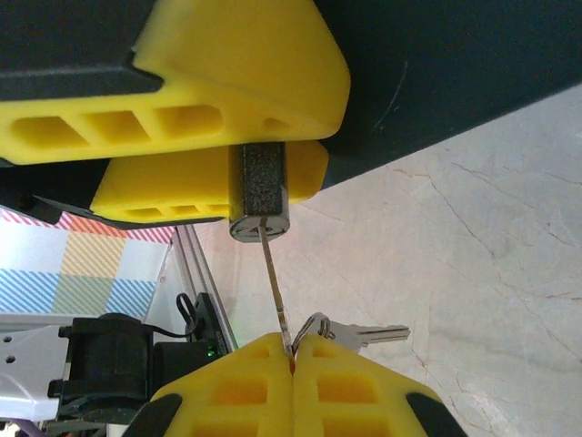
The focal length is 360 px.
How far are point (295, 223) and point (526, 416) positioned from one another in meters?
0.208

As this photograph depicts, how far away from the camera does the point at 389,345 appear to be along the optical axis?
206 millimetres

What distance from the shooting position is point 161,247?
2.124 ft

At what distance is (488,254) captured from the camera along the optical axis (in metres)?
0.168

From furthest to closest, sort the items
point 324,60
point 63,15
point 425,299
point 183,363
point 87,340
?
1. point 183,363
2. point 87,340
3. point 425,299
4. point 324,60
5. point 63,15

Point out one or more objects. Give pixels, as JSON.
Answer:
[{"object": "spare key", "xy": [367, 334]}]

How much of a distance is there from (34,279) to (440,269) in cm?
63.8

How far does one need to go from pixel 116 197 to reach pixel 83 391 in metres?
0.264

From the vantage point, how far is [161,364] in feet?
1.114

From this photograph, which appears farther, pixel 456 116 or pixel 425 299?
pixel 425 299

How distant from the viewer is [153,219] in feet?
0.332

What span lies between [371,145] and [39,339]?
1.080 feet

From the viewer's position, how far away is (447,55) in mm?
63

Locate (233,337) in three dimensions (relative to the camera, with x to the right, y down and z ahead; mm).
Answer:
(-57, 125, 380)

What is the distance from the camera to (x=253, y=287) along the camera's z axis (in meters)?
0.357

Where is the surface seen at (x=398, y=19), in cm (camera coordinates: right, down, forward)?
(2.1, -3.8, 6.7)

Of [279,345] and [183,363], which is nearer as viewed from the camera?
[279,345]

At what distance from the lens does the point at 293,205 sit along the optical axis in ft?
1.056
